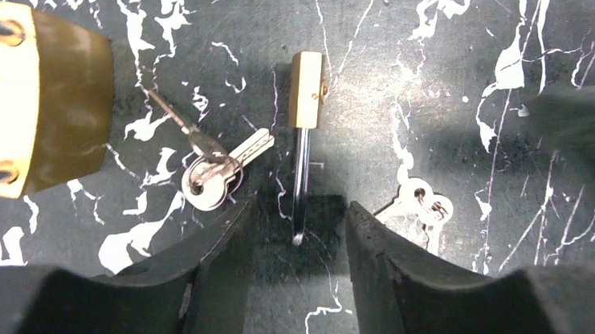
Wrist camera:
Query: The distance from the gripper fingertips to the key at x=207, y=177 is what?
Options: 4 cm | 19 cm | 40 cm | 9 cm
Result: 4 cm
